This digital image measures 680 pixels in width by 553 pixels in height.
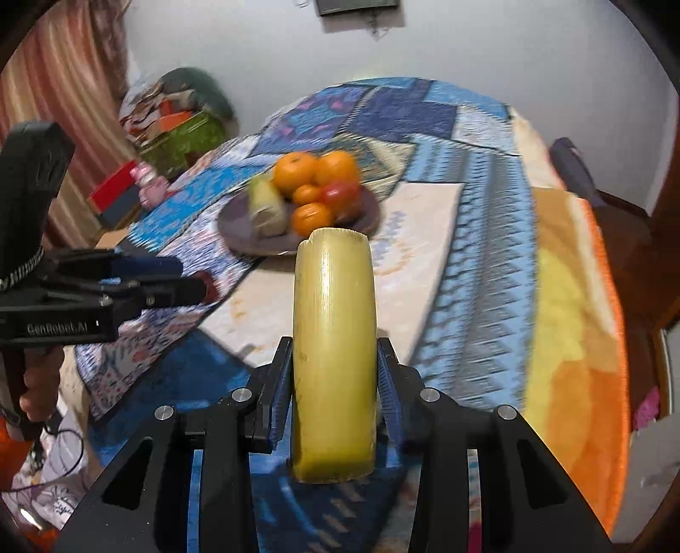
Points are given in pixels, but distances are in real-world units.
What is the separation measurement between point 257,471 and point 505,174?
0.423 meters

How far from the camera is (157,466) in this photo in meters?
0.042

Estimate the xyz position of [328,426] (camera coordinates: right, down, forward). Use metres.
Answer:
(-0.001, 0.052, 0.085)

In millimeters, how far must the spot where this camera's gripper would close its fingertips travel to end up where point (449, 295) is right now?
116

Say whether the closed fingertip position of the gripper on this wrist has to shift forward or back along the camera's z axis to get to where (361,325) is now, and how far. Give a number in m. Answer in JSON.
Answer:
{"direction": "back", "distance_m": 0.028}

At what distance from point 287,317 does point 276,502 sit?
0.462 ft

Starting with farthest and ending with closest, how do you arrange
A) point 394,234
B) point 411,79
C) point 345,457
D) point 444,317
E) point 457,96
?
point 411,79
point 457,96
point 394,234
point 444,317
point 345,457

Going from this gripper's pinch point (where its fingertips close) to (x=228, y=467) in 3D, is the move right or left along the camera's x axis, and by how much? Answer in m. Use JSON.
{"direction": "left", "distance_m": 0.026}

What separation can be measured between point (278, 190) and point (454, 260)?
229 mm

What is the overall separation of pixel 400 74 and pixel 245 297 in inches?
54.55

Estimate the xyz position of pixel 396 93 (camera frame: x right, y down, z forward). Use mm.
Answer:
(150, -438, 484)

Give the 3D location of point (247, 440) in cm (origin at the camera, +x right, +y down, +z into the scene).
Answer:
(-2.4, 4.5, 6.3)

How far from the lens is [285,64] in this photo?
3.554ft

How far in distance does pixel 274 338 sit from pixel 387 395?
0.435ft

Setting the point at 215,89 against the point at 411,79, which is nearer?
the point at 411,79

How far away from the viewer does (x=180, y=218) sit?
362mm

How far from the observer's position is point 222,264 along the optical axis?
26.1cm

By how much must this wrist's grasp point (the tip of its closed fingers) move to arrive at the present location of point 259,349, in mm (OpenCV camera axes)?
(-57, 15, 65)

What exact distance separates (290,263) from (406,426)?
20.3 centimetres

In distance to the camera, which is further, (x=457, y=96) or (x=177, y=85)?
(x=177, y=85)

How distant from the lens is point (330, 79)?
3.672 feet

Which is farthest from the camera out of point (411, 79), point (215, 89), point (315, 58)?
point (215, 89)

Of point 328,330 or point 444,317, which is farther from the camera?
point 444,317

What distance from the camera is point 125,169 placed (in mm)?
782

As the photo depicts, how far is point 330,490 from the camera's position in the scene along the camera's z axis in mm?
103

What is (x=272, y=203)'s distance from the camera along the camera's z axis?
261mm

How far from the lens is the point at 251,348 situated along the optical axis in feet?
0.640
